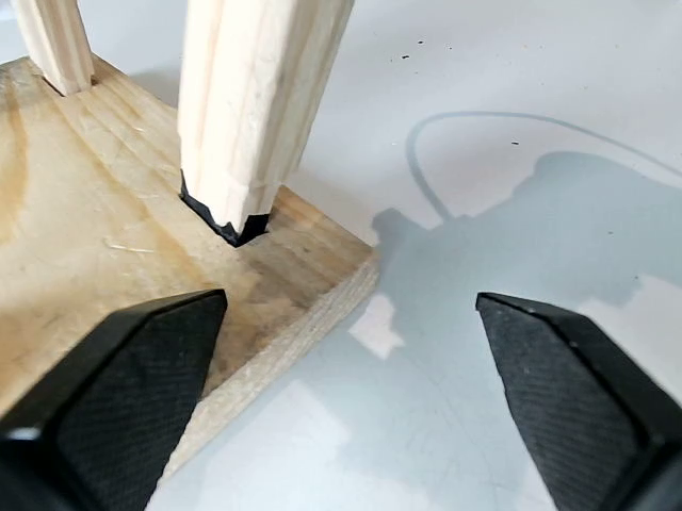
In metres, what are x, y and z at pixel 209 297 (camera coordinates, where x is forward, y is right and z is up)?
(0.088, -0.038, -0.005)

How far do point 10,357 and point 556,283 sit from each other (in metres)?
0.183

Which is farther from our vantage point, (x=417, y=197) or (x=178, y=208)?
(x=417, y=197)

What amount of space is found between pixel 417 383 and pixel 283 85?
96mm

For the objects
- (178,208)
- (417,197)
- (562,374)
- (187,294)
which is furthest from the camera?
(417,197)

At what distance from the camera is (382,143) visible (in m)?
0.182

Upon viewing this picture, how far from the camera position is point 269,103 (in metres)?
0.078

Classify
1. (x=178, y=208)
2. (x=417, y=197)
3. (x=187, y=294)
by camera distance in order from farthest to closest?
(x=417, y=197)
(x=178, y=208)
(x=187, y=294)

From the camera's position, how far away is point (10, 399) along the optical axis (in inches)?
3.10

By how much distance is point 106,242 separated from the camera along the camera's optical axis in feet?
0.358

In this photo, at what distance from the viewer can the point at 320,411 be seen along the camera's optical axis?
10.5 centimetres

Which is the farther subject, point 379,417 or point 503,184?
point 503,184

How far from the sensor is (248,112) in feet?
0.265

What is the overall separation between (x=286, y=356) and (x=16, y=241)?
0.328 ft

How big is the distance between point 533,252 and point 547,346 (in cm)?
8.7

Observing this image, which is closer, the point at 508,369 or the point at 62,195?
the point at 508,369

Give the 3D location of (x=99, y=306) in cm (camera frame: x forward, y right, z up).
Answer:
(9.6, -7.4, -0.8)

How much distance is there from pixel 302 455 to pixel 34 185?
14.2 cm

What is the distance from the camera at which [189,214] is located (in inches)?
4.62

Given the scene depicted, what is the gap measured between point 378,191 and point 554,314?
110mm

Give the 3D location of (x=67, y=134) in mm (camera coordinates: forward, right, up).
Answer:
(141, -123, 63)

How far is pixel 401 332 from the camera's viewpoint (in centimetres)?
12.0

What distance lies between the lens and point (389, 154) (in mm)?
177
